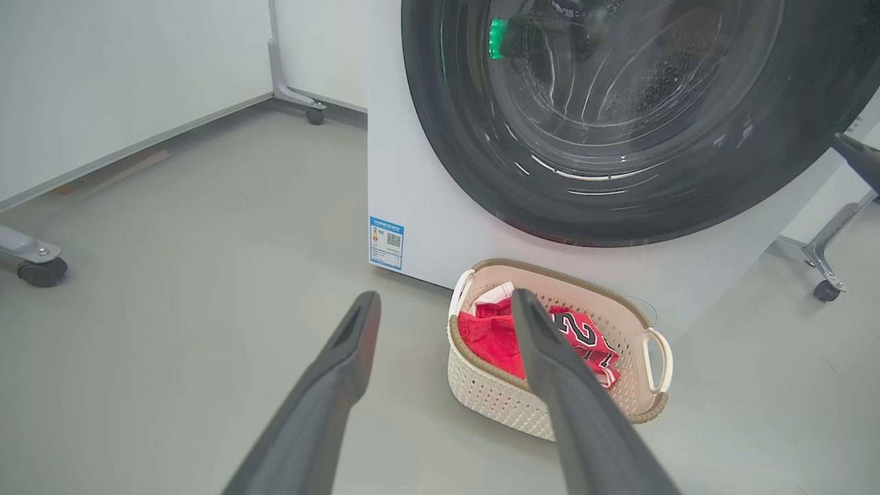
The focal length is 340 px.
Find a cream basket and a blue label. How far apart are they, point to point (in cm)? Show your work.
Cream basket: at (494, 399), depth ≈ 45.9 cm
Blue label: at (387, 243), depth ≈ 62.4 cm
Difference in the image plane ≈ 28.4 cm
Depth difference = 62.4 - 45.9 = 16.5 cm
Total distance = √(difference in the image plane² + depth difference²) = √(28.4² + 16.5²) = 32.8 cm
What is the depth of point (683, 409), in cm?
62.0
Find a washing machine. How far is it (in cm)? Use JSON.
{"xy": [412, 205], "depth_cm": 56.2}
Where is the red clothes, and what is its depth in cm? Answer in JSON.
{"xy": [487, 343], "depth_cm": 49.1}
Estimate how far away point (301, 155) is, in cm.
90.5
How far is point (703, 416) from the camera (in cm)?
62.1
